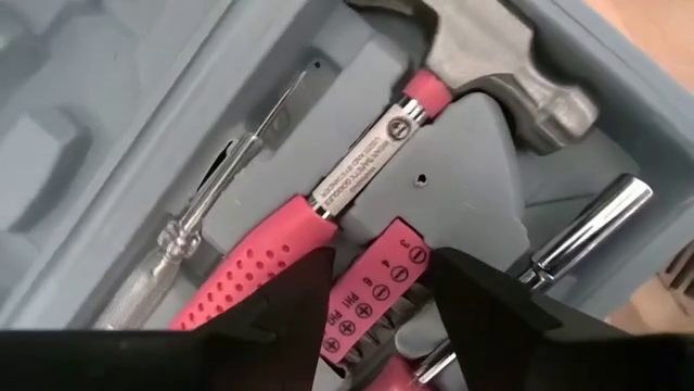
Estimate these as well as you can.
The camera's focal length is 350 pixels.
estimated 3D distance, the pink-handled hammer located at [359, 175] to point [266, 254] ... 3 centimeters
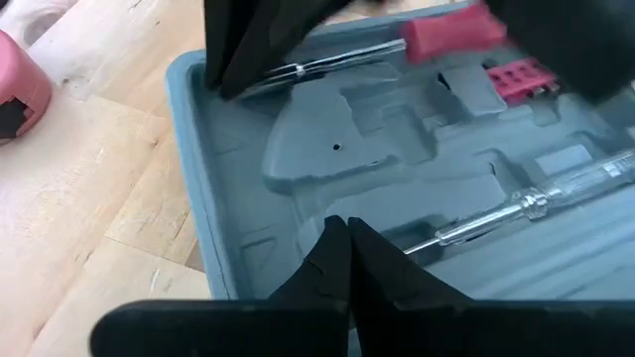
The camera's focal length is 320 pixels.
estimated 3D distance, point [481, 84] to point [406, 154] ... 5 centimeters
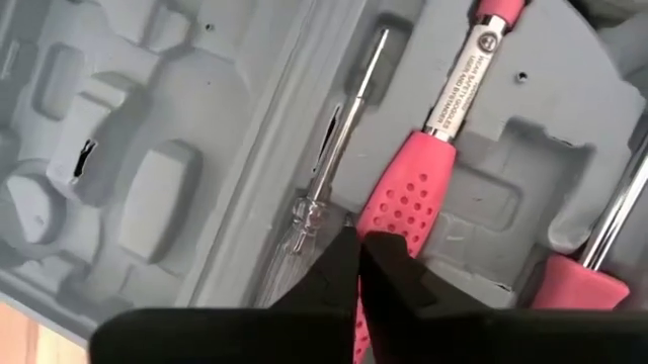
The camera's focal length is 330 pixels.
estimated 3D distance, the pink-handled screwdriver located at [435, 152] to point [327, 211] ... 4 centimeters
